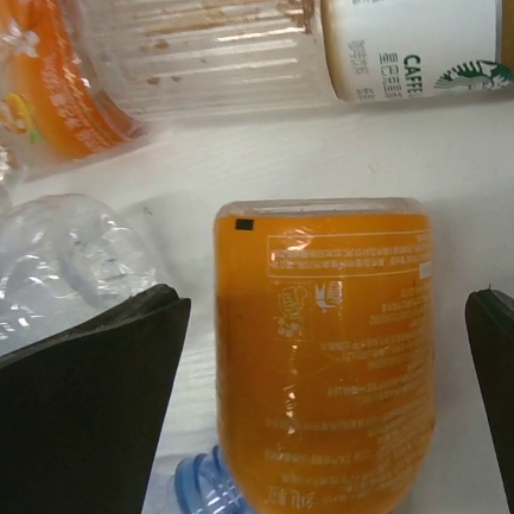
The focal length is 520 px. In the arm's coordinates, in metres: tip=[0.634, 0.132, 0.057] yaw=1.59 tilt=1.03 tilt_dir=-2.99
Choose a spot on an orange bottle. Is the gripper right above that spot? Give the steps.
Orange bottle: at (322, 260)
Spot straight below the gripper: (324, 296)
Gap right in the picture: about 0.006 m
Gap up in the picture: about 0.008 m
Picture right, in the arm's axes = (cos(yaw), sin(yaw)) = (cos(1.59), sin(1.59)) = (-0.019, 1.000)
Picture up, in the arm's axes = (-sin(yaw), cos(yaw)) = (-1.000, -0.019)
Move = gap right * picture right + gap up * picture up = 0.006 * (-0.019, 1.000) + 0.008 * (-1.000, -0.019) = (-0.008, 0.006) m
New position = tip + move = (0.634, 0.132) + (-0.008, 0.006) = (0.626, 0.138) m
Length of the move = sqrt((-0.008)^2 + 0.006^2) = 0.010 m
Lined up (within 0.02 m)? 0.010 < 0.02, so yes
